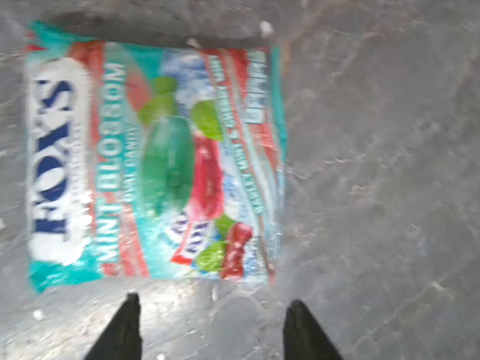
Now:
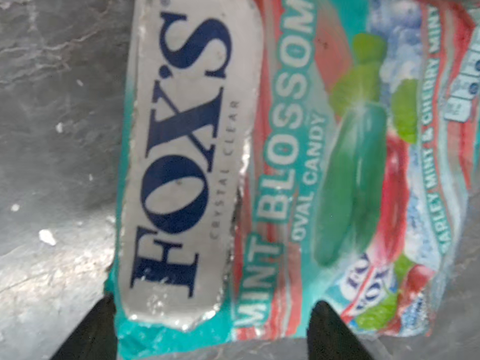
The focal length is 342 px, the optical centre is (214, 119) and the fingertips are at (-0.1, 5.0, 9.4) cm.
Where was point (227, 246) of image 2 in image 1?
[83, 207]
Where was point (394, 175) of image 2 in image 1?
[206, 161]
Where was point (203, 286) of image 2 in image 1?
[72, 234]
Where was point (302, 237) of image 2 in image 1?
[131, 199]
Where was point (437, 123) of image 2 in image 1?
[240, 126]
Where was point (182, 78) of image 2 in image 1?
[49, 113]
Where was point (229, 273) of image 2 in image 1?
[87, 225]
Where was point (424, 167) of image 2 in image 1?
[235, 156]
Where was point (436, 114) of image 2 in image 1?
[238, 120]
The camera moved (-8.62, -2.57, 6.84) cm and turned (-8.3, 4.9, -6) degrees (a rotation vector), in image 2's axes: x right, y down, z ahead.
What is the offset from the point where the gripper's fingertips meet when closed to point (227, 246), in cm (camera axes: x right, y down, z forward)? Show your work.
In image 1: (83, 207)
Lens distortion: small
With the camera's turn undone = (83, 207) rotated by (8.3, -4.9, 6) degrees = (46, 142)
Shift in x = 46 - 227 = -181 px
Pixels from centre = 46 - 214 = -168 px
Depth = (focal length · move right - pixels from centre · move ahead) / shift = (342 · (-8.62) - (-168) · 6.84) / (-181) = (-2948.04 - (-1149.12)) / (-181) = -1798.92 / (-181) = 9.9 cm
Right of the camera ≈ 0.4 cm
Down from the camera ≈ 3.4 cm
Offset = (right, down, depth) - fingertips = (0.4, 3.4, 9.9) - (-0.1, 5.0, 9.4) = (0.5, -1.6, 0.5) cm
Between the fingers? maybe
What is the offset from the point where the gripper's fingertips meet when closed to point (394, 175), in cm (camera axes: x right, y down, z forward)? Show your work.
In image 1: (206, 161)
Lens distortion: small
With the camera's turn undone = (206, 161) rotated by (8.3, -4.9, 6) degrees = (175, 109)
Shift in x = 175 - 394 = -219 px
Pixels from centre = 175 - 214 = -39 px
Depth = (focal length · move right - pixels from centre · move ahead) / shift = (342 · (-8.62) - (-39) · 6.84) / (-219) = (-2948.04 - (-266.76)) / (-219) = -2681.28 / (-219) = 12.2 cm
Right of the camera = (x - centre x) · depth / focal length = (394 - 214) · 12.2 / 342 = 6.4 cm
Down from the camera = (y - centre y) · depth / focal length = (175 - 119) · 12.2 / 342 = 2.0 cm
Offset = (right, down, depth) - fingertips = (6.4, 2.0, 12.2) - (-0.1, 5.0, 9.4) = (6.5, -3.0, 2.8) cm
Between the fingers? no
